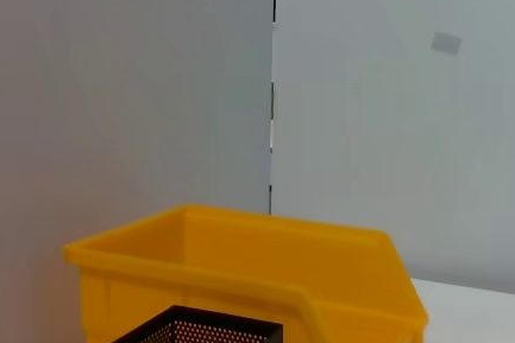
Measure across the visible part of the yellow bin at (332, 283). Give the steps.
True size: about 23.7 cm
Edge pixels: (82, 302), (421, 304)
Size in the image = sqrt((421 - 82)^2 + (304 - 302)^2) = 339 px
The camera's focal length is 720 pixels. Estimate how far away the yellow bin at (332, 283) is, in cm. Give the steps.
Depth = focal length * true size / size in the image = 720 * 23.7 / 339 = 50.3 cm
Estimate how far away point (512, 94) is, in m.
0.766
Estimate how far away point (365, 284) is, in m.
0.539
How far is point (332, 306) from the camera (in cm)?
55.1
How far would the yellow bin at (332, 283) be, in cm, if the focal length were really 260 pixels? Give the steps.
Depth = focal length * true size / size in the image = 260 * 23.7 / 339 = 18.2 cm
